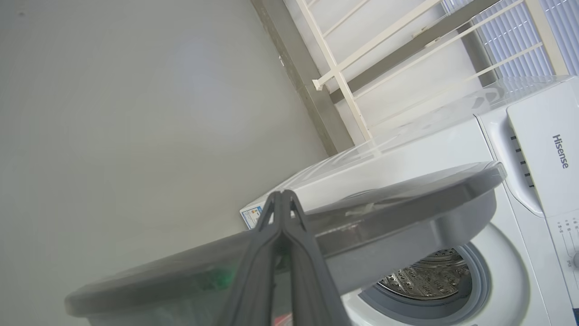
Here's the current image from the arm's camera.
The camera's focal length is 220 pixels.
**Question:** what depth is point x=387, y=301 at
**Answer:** 21.9 inches

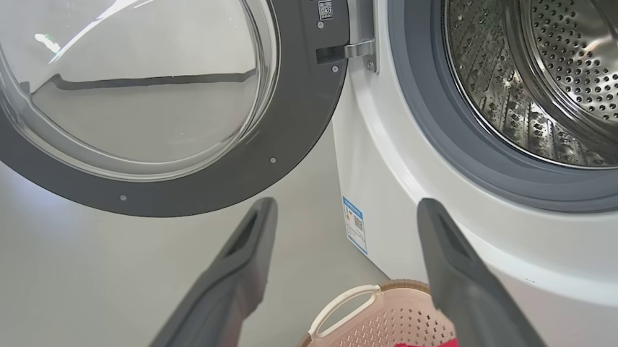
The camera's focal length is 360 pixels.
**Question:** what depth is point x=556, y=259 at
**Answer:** 12.1 inches

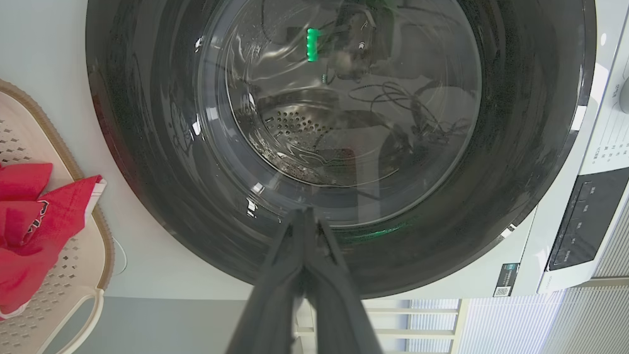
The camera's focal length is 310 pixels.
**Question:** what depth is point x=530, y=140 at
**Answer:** 11.0 inches

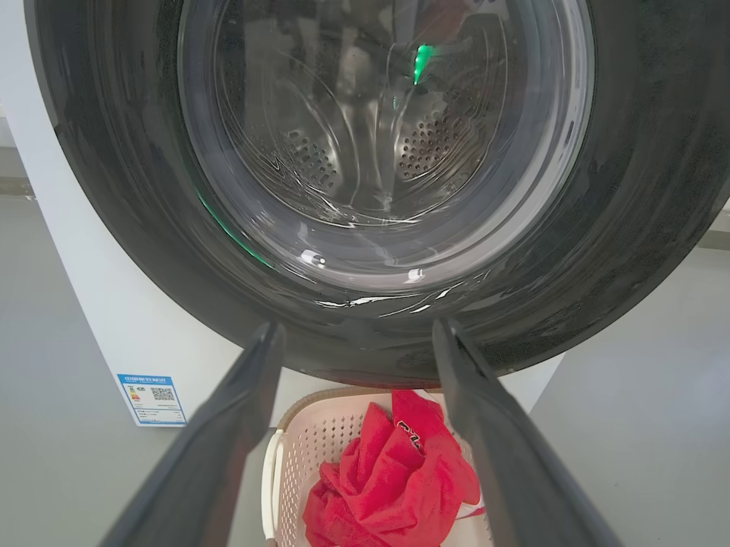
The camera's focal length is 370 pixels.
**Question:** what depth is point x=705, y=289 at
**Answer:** 35.0 inches

